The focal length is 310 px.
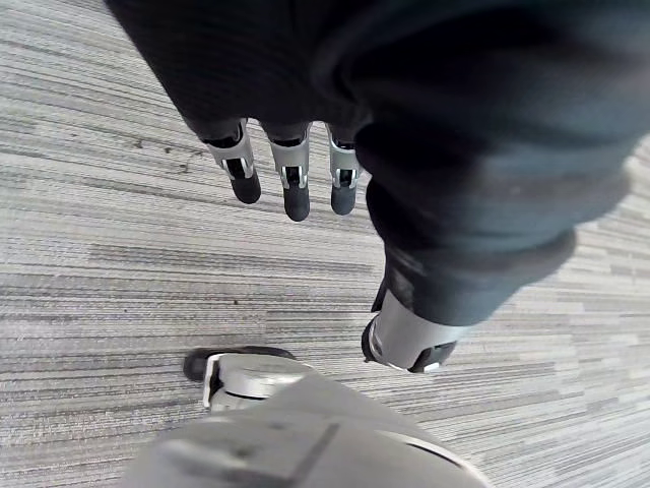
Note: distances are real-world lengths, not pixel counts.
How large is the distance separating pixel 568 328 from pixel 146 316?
100.9 centimetres

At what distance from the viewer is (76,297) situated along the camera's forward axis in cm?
46.1

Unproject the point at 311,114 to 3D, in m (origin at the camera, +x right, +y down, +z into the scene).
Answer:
(-0.006, -0.037, 0.081)

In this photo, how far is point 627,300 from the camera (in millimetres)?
990

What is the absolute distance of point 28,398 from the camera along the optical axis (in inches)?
16.72

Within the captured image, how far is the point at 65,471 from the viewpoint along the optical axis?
428 mm

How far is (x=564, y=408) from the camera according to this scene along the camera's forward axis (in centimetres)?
78.5

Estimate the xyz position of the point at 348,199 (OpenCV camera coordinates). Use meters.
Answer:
(0.011, -0.037, 0.206)

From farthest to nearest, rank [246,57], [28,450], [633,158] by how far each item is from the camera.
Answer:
[633,158] → [28,450] → [246,57]

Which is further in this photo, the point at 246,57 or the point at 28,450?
the point at 28,450

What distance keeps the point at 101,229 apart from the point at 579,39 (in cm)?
59.6

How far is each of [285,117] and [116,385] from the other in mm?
547

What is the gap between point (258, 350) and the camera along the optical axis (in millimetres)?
532

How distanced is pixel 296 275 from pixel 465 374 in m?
0.45

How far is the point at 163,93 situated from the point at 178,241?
26.7 centimetres

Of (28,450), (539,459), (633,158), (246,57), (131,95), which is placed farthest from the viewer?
(633,158)

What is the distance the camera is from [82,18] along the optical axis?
1.665 feet

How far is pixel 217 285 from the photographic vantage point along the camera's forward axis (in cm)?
52.7

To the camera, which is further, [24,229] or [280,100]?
[24,229]

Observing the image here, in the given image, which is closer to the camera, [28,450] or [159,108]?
[28,450]

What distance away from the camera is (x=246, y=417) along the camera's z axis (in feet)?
0.64

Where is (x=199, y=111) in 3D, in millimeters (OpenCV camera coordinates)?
(-38, -40, 86)
